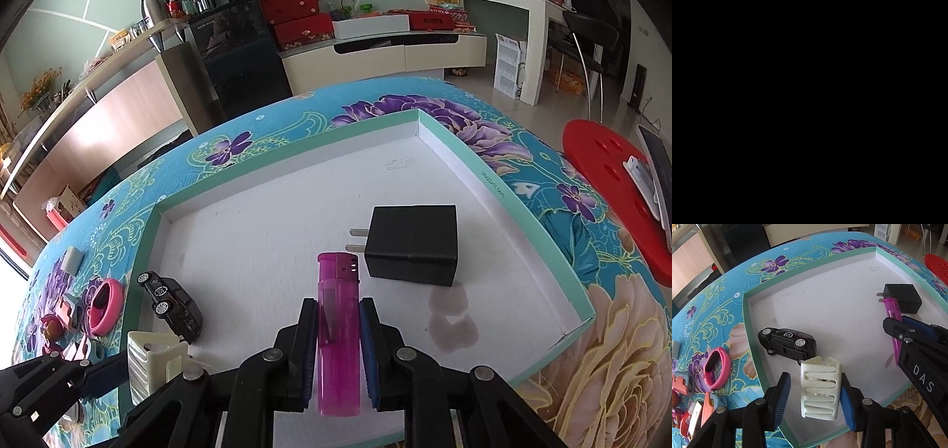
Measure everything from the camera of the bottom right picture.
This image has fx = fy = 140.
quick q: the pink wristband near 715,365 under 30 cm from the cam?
yes
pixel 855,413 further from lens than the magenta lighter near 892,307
no
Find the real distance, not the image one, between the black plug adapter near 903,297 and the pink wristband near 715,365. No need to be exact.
Straight-line distance, the black plug adapter near 903,297 to the pink wristband near 715,365: 30 cm.
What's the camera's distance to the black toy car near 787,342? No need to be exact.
The black toy car near 787,342 lies at roughly 14 cm from the camera.
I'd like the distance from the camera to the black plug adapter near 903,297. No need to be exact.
Measured from the camera, the black plug adapter near 903,297 is 15 cm away.
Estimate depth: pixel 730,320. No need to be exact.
Pixel 730,320 sits 21 cm from the camera.
